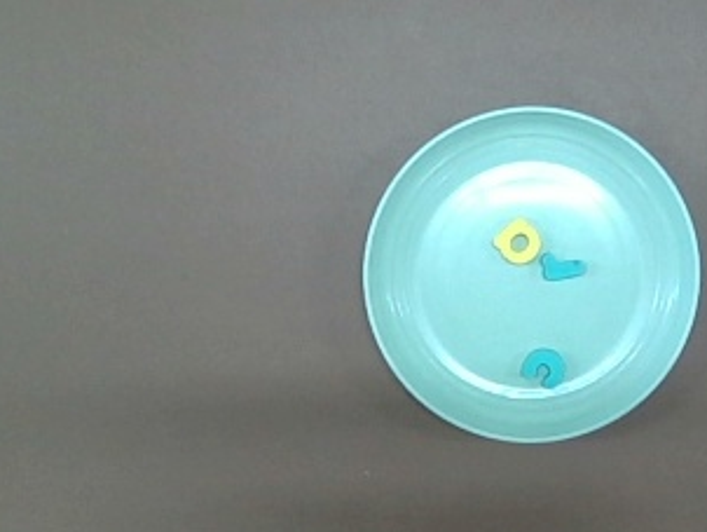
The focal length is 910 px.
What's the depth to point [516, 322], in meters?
0.54
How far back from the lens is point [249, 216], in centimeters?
57
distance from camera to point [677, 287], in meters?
0.52
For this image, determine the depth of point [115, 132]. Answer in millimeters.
580
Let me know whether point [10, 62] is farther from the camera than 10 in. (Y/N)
Y
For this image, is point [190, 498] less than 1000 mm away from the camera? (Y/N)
Y
